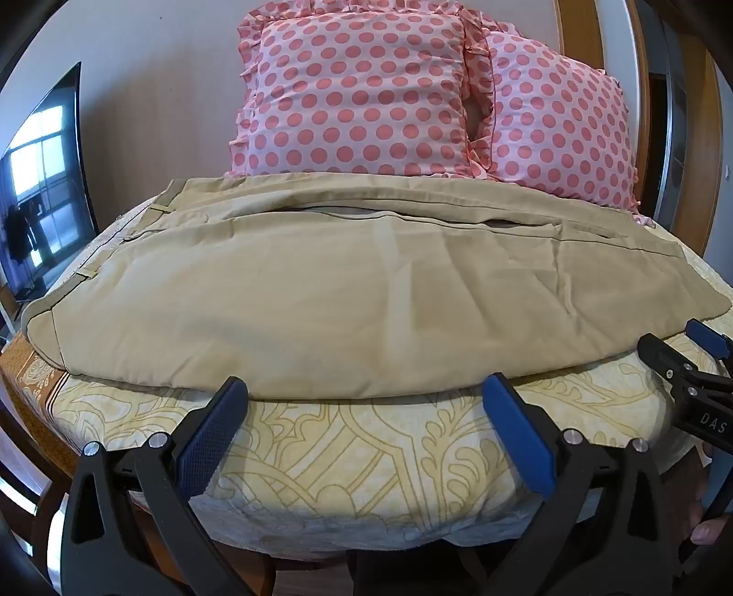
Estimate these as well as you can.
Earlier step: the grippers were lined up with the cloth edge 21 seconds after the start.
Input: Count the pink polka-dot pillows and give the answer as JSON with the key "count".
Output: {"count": 2}
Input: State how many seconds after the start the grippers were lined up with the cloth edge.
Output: The grippers were lined up with the cloth edge 21 seconds after the start.
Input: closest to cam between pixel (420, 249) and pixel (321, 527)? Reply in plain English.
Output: Looking at pixel (420, 249) and pixel (321, 527), the camera sits closer to pixel (321, 527).
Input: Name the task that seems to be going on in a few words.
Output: folding a tan garment
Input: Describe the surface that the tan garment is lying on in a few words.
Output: a bed with a cream patterned cover
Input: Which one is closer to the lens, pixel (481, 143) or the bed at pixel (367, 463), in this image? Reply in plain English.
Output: For pixel (481, 143) versus the bed at pixel (367, 463), closer to the camera is the bed at pixel (367, 463).
